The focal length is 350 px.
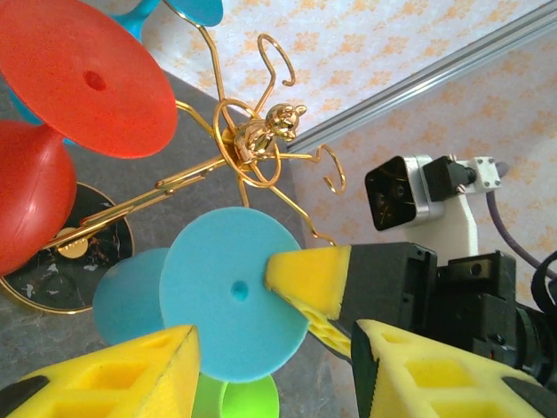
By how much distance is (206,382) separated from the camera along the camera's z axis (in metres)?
0.340

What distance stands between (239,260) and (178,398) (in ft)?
0.279

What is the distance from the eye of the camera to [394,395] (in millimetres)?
61

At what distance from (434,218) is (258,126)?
0.123 m

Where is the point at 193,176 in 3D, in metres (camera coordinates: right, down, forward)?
(-0.061, -0.023, 0.249)

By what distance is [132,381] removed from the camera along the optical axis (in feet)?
0.236

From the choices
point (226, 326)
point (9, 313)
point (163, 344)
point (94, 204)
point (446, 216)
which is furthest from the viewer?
point (94, 204)

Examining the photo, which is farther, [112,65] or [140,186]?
[140,186]

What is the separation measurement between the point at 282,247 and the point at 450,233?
0.100 meters

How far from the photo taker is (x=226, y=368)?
5.52 inches

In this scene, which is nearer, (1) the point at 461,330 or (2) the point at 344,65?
(1) the point at 461,330

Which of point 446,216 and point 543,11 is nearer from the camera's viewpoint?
point 446,216

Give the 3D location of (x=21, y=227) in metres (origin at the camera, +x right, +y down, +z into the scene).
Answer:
(-0.131, 0.009, 0.174)

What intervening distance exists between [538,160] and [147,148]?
754mm

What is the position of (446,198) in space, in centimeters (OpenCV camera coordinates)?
(9.6, -0.6, 20.0)

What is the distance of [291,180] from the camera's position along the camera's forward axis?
910 millimetres

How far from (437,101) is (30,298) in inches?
32.28

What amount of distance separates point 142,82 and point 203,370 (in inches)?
5.11

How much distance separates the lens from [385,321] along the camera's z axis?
156mm

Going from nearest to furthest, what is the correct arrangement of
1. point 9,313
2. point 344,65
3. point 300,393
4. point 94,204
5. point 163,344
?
point 163,344 < point 9,313 < point 94,204 < point 300,393 < point 344,65

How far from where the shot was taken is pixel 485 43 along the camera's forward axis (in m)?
0.720

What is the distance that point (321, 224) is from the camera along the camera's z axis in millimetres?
911

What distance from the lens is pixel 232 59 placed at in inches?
25.86
